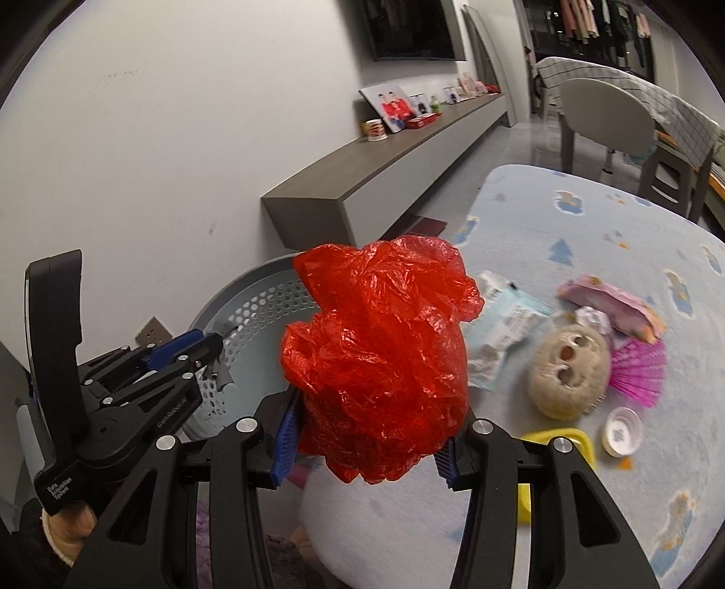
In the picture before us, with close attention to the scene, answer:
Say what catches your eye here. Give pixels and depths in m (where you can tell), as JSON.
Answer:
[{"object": "round beige sponge", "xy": [567, 367], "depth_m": 0.154}, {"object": "white cap", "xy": [623, 431]}, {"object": "bin", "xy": [254, 299], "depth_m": 0.378}, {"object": "blue patterned tablecloth", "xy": [567, 218], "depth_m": 0.318}, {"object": "crumpled red plastic bag", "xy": [381, 354], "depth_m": 0.080}, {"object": "pale blue packet", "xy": [503, 335], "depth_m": 0.194}]

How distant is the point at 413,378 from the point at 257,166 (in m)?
0.861

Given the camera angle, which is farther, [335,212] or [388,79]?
[388,79]

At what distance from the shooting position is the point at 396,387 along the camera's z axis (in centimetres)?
7.5

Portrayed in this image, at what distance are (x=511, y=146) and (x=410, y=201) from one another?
5.411 feet

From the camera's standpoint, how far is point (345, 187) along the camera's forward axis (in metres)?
0.653

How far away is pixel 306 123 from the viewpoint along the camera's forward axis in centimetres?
79.5

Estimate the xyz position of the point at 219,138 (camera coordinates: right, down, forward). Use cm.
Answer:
(-40.2, -47.3, 59.1)

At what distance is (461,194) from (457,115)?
17.26 inches

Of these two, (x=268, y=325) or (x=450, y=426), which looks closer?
(x=450, y=426)

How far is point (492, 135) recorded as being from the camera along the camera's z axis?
1982 mm

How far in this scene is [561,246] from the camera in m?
0.283

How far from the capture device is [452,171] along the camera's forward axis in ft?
4.847

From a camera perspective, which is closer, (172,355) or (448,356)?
(448,356)

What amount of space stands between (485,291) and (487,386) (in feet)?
0.266

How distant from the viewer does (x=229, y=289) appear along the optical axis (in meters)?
0.351

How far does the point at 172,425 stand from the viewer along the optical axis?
0.105 meters

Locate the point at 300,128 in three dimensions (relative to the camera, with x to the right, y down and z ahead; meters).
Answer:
(-0.217, -0.614, 0.789)
